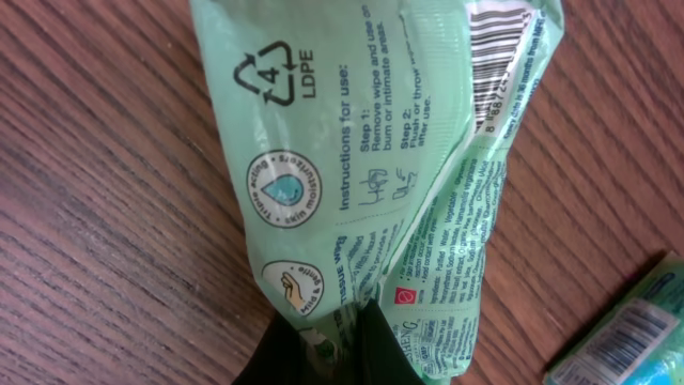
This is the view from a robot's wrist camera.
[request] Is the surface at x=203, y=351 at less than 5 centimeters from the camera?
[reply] no
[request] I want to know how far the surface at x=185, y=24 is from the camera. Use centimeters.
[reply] That's 8.6 centimeters.
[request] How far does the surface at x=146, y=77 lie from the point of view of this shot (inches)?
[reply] Its depth is about 3.4 inches.
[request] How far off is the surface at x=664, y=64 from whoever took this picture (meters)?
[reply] It's about 0.122 meters away.
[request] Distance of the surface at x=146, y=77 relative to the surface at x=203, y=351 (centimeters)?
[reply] It's about 8.0 centimeters.
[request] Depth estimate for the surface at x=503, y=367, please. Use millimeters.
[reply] 134 millimeters, roughly.
